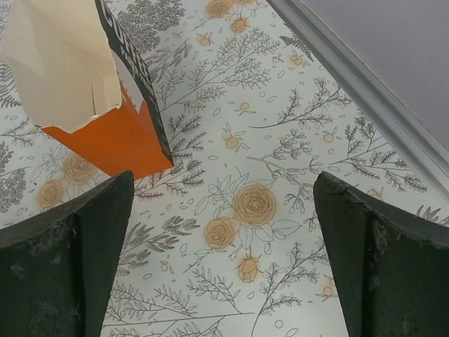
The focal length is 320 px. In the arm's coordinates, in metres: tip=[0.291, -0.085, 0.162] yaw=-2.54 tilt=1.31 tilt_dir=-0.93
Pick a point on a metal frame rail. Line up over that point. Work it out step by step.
Metal frame rail: at (359, 85)
Where the gripper would land: (244, 230)
Error right in the picture ≈ 0.124 m
Error up in the picture ≈ 0.143 m
Picture right, in the arm's axes = (cos(yaw), sin(yaw)) = (cos(-2.54), sin(-2.54)) = (-0.824, -0.566)
Picture up, in the arm's axes = (-sin(yaw), cos(yaw)) = (0.566, -0.824)
Move = error right × picture right + error up × picture up = 0.124 × (-0.824, -0.566) + 0.143 × (0.566, -0.824) = (-0.021, -0.188) m
Target = tip + move = (0.291, -0.085) + (-0.021, -0.188) = (0.270, -0.273) m
Distance to move = √((-0.021)² + (-0.188)²) = 0.189 m
Lined up before moving (within 0.02 m)? 0.189 ≥ 0.02, so no
